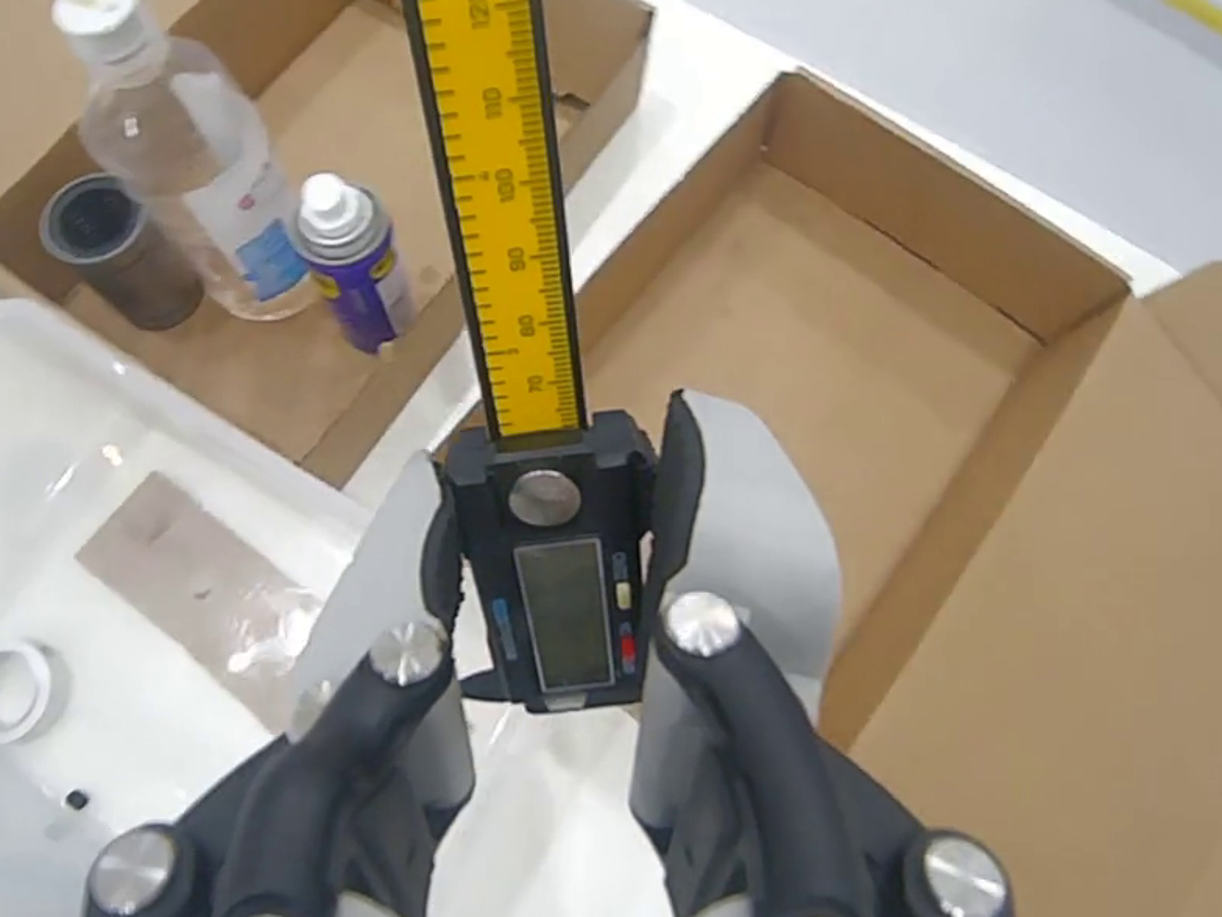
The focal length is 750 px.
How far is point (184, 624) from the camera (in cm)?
36.8
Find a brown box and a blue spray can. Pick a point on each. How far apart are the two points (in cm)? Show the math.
Brown box: pixel (1116, 651), depth ≈ 33.5 cm
Blue spray can: pixel (348, 250), depth ≈ 32.4 cm
Gap in the image plane ≈ 39.3 cm
Depth gap = 33.5 − 32.4 = 1.1 cm
Total distance = √(gap in the image plane² + depth gap²) = √(39.3² + 1.1²) = 39.3 cm
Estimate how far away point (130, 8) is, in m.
0.249
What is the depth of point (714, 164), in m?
0.401
